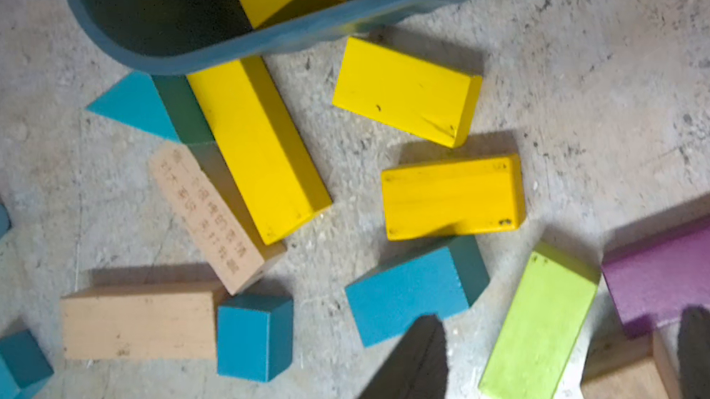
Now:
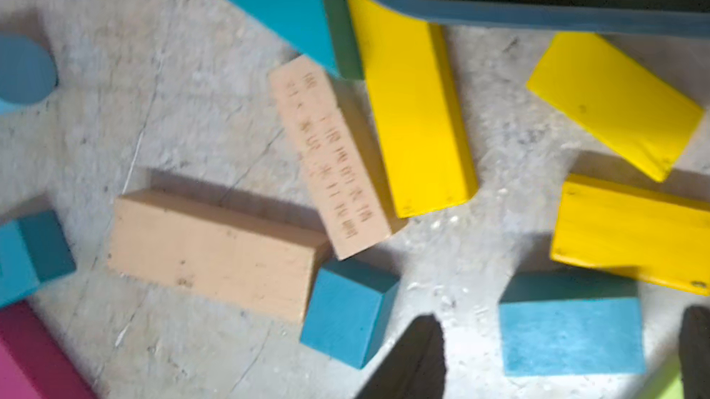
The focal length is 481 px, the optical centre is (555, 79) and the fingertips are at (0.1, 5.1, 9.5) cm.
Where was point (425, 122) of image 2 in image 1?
[268, 159]
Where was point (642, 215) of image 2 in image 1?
[445, 178]
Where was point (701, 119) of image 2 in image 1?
[481, 85]
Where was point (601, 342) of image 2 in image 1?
[430, 296]
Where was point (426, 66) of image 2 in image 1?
[257, 113]
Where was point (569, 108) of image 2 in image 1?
[368, 110]
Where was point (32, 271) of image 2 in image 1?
[13, 381]
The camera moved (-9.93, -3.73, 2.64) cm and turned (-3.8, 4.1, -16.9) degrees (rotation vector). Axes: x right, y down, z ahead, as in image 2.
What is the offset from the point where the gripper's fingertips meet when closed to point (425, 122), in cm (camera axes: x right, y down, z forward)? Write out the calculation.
In image 1: (268, 159)
Lens distortion: small
With the camera's turn undone = (268, 159) rotated by (3.8, -4.1, 16.9) degrees = (214, 34)
Shift in x = 214 - 425 = -211 px
Pixels from centre = 214 - 555 = -341 px
Depth = (focal length * move right - pixels from centre * move ahead) / shift = (481 * (-9.93) - (-341) * 2.64) / (-211) = (-4776.33 - (-900.24)) / (-211) = -3876.09 / (-211) = 18.4 cm
Right of the camera = (x - centre x) * depth / focal length = (425 - 555) * 18.4 / 481 = -5.0 cm
Down from the camera = (y - centre y) * depth / focal length = (122 - 79) * 18.4 / 481 = 1.6 cm
From the fingertips = (right, down, depth) - fingertips = (-5.0, 1.6, 18.4) - (0.1, 5.1, 9.5) = (-5.1, -3.5, 8.9) cm
Between the fingers? no
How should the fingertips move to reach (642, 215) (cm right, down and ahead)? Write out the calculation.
In image 1: (445, 178)
Lens distortion: small
With the camera's turn undone = (445, 178) rotated by (3.8, -4.1, 16.9) degrees = (390, 106)
Shift in x = 390 - 642 = -252 px
Pixels from centre = 390 - 555 = -165 px
Depth = (focal length * move right - pixels from centre * move ahead) / shift = (481 * (-9.93) - (-165) * 2.64) / (-252) = (-4776.33 - (-435.6)) / (-252) = -4340.73 / (-252) = 17.2 cm
Right of the camera: about 3.1 cm
Down from the camera: about 4.5 cm
From the fingertips = (right, down, depth) - fingertips = (3.1, 4.5, 17.2) - (0.1, 5.1, 9.5) = (3.0, -0.6, 7.7) cm
Between the fingers? no
